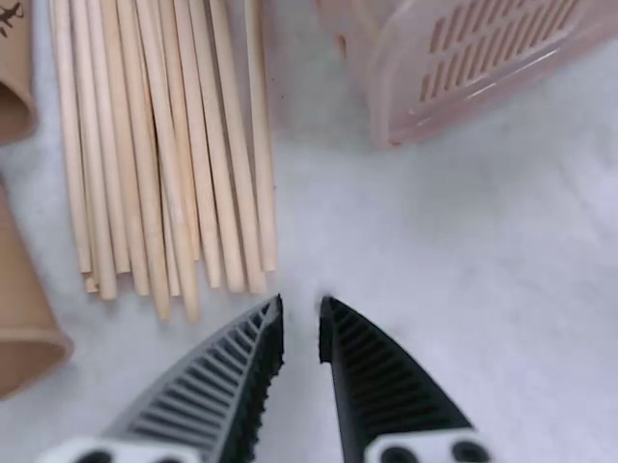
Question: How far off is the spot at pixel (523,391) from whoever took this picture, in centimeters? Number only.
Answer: 15.2

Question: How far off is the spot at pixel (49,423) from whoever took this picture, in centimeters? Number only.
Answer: 17.7

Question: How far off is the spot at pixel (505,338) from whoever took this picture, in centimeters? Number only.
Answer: 15.4

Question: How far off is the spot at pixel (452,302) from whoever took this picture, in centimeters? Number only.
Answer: 15.6

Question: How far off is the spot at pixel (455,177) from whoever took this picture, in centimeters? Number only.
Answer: 15.9

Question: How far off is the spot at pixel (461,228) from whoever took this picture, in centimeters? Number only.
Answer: 15.8

